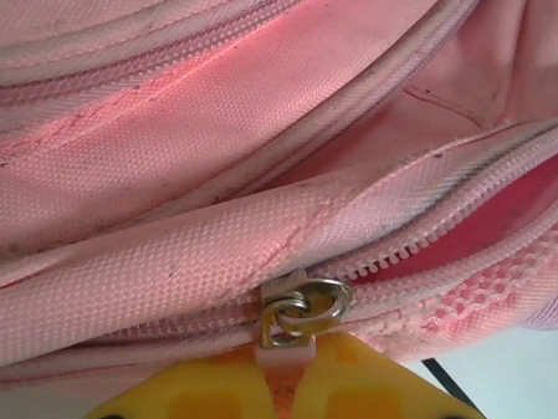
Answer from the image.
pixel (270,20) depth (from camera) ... 10.4 cm
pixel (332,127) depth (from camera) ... 10.6 cm
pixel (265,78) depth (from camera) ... 10.0 cm
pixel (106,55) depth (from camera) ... 8.6 cm
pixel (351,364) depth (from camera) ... 8.0 cm
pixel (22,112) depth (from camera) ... 8.5 cm
